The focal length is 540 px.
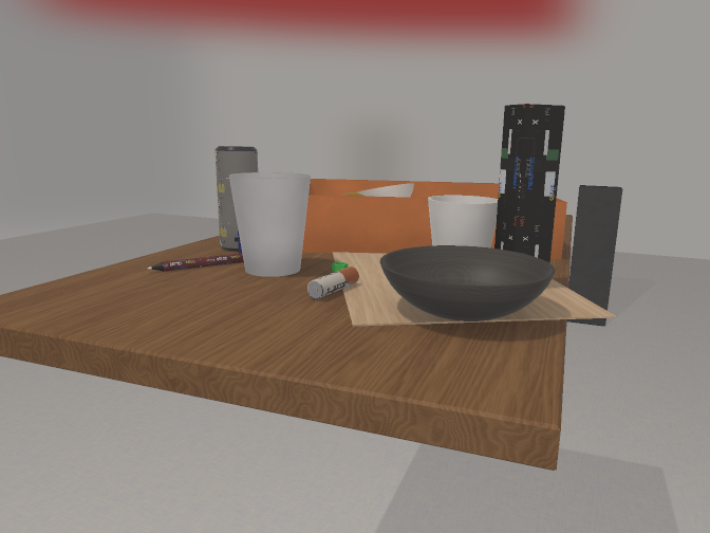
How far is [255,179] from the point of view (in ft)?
1.84

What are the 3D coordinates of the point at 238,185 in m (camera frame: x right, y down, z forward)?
(-0.122, -0.085, 0.573)

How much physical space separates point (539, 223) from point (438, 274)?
11.4 cm

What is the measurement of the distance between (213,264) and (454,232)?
28.2cm

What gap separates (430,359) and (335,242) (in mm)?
354

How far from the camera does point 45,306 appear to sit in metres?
0.49

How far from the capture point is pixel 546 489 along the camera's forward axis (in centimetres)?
152.6

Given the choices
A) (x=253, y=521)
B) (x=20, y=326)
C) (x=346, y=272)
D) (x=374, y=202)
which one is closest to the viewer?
(x=20, y=326)

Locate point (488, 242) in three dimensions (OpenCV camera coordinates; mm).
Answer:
(144, -26, 573)

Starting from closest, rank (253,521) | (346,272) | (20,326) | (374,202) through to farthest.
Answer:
(20,326)
(346,272)
(374,202)
(253,521)

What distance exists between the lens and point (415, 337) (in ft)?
1.38

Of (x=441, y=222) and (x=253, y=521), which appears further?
(x=253, y=521)

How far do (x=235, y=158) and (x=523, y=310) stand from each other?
0.41 m

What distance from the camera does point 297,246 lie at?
60.4cm

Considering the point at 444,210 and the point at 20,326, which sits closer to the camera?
the point at 20,326

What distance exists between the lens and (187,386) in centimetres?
38.7

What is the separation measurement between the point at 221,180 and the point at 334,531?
1.04 meters

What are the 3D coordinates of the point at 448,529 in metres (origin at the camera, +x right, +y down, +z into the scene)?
(0.240, 0.674, 1.377)

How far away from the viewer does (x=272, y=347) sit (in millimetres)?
403

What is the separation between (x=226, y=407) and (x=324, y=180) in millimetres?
1314

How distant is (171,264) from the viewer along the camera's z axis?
61.5cm

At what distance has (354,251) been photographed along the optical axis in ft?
2.34
